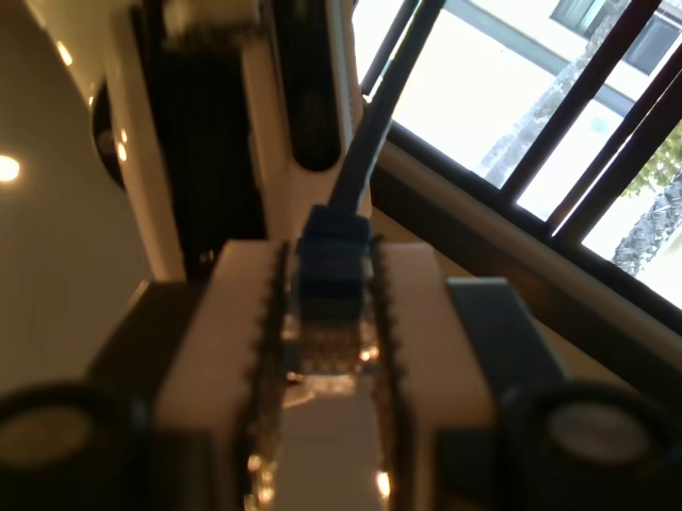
The distance between the lens and the surface at x=34, y=242 is one hundred seventy-five centimetres.
The surface at x=427, y=199 has a depth from the camera of two hundred four centimetres.
In camera coordinates, the surface at x=522, y=230 has a depth of two hundred ten centimetres.
Looking through the camera, the surface at x=541, y=144 is about two hundred eight centimetres away.
The picture puts the surface at x=551, y=329 at a depth of two hundred eight centimetres.
